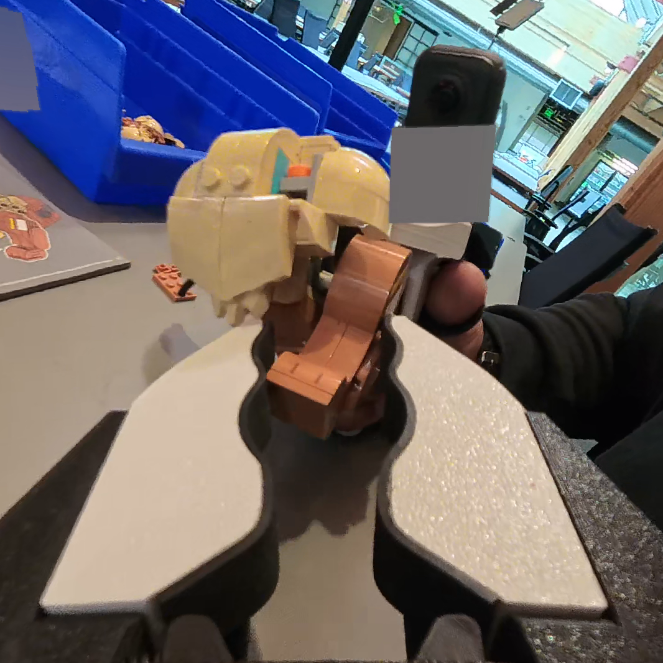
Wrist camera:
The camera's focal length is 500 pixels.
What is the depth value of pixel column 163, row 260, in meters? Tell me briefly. From where the picture was taken, pixel column 163, row 260 is about 0.339 meters away.
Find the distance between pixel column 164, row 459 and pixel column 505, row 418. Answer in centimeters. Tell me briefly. Straight-line distance, pixel column 164, row 459 to pixel column 505, row 418: 6.0 centimeters.
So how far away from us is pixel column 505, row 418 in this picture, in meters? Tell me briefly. Relative to the camera, pixel column 505, row 418 sits at a depth of 0.091 meters.
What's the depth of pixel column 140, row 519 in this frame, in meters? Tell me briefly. Along the camera's viewing axis, pixel column 140, row 519 is 0.070 meters out.
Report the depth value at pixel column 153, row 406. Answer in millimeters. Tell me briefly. Pixel column 153, row 406 is at a depth of 93 millimeters.
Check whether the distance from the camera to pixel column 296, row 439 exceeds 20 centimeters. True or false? True
